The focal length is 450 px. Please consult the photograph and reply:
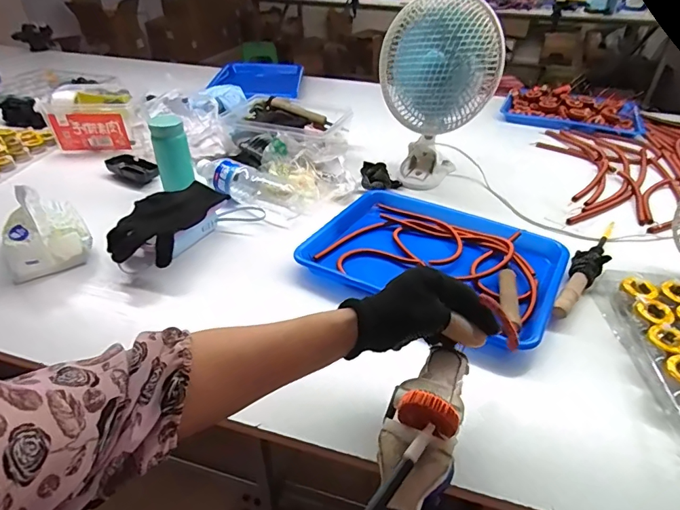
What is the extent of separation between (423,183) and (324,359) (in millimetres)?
562

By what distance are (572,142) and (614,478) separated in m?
0.844

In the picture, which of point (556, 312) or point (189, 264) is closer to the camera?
point (556, 312)

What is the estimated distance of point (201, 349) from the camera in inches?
13.28

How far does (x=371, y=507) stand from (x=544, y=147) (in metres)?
0.950

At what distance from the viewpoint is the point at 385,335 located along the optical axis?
38.8 centimetres

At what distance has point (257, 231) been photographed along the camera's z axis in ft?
2.333

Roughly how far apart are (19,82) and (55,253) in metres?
1.034

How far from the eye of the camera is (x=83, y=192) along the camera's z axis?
82.1cm

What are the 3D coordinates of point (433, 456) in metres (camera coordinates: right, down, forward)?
(0.066, 0.142, 0.315)

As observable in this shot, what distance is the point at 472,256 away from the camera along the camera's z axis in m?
0.651

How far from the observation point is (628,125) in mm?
1093

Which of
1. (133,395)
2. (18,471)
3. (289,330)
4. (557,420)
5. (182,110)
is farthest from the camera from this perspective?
(182,110)

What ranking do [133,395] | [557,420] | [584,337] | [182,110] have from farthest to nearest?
[182,110] > [584,337] > [557,420] > [133,395]

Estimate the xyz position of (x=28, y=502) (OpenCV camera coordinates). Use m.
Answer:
(-0.161, 0.128, 0.233)

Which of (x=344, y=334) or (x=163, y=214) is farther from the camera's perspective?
(x=163, y=214)

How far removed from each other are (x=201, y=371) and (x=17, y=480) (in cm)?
12.7

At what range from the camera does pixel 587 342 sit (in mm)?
520

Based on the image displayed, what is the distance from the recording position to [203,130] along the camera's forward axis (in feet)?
2.932

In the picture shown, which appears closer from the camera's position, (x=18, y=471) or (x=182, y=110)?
(x=18, y=471)

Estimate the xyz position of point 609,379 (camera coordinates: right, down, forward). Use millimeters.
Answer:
(297, 138, 488)

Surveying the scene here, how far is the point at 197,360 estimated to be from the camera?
332 mm

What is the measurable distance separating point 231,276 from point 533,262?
0.438m
